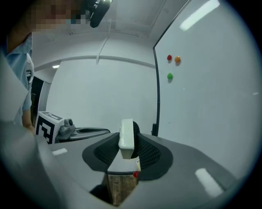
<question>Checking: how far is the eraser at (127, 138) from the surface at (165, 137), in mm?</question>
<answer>224</answer>
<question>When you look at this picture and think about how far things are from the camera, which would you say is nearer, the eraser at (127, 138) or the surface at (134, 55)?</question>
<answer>eraser at (127, 138)</answer>
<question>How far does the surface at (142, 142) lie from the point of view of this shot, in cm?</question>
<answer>8</answer>
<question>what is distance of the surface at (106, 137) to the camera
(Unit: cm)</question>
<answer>8</answer>
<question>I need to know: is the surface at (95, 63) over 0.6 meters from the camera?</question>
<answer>yep</answer>
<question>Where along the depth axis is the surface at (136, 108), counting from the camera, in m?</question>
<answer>0.93</answer>
